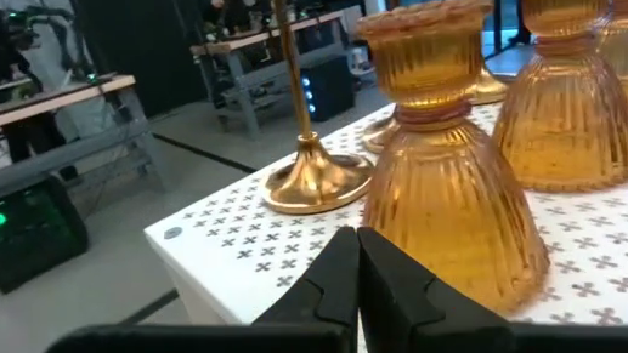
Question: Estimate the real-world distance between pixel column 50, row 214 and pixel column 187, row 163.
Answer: 3.8ft.

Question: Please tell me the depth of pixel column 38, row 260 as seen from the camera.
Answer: 7.1ft.

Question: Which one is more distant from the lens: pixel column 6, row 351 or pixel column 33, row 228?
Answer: Pixel column 33, row 228.

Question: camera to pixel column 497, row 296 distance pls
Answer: 0.4ft.

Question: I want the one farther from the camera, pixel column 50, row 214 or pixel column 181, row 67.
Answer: Pixel column 181, row 67.

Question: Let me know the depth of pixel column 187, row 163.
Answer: 10.5ft.

